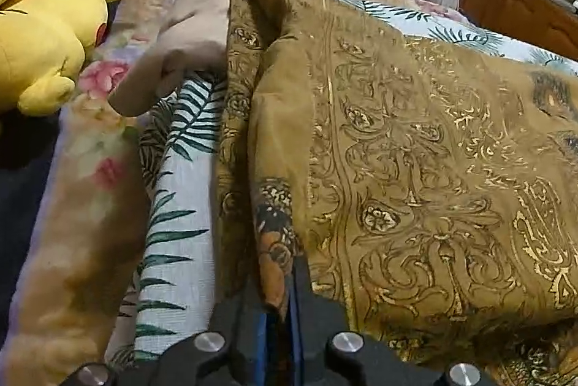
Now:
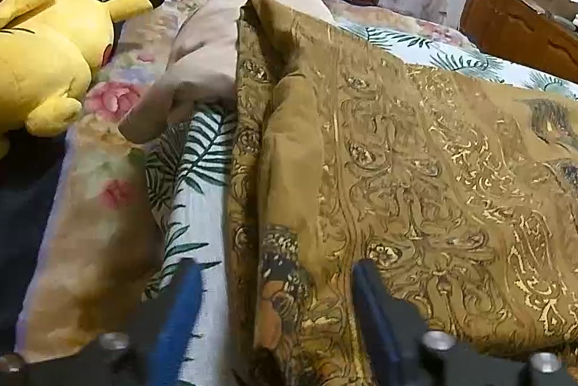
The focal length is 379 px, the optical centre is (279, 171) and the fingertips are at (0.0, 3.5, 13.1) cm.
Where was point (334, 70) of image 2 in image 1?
[328, 35]
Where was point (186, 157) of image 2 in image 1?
[174, 124]
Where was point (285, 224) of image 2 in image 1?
[278, 176]
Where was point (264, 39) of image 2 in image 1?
[256, 7]
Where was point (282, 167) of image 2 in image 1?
[270, 125]
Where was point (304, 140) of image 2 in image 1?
[295, 100]
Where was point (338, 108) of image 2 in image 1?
[332, 72]
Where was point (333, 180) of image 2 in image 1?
[327, 142]
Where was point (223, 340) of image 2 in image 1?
[208, 313]
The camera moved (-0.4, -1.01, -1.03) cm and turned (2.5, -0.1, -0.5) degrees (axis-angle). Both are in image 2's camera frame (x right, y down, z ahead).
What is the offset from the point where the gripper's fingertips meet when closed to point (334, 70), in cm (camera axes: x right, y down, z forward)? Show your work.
Same point in image 1: (328, 35)
Lens distortion: too large to triangulate
Depth ≈ 25.2 cm
Right of the camera ≈ 3.8 cm
Down from the camera ≈ -6.9 cm
Offset = (right, down, depth) - fingertips = (3.8, -6.9, 25.2) - (0.0, 3.5, 13.1) = (3.8, -10.4, 12.1) cm
Between the fingers? no
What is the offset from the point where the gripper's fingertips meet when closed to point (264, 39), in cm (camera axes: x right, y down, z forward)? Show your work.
Same point in image 1: (256, 7)
Lens distortion: too large to triangulate
Depth ≈ 25.9 cm
Right of the camera ≈ -1.1 cm
Down from the camera ≈ -9.4 cm
Offset = (right, down, depth) - fingertips = (-1.1, -9.4, 25.9) - (0.0, 3.5, 13.1) = (-1.1, -12.9, 12.8) cm
Between the fingers? no
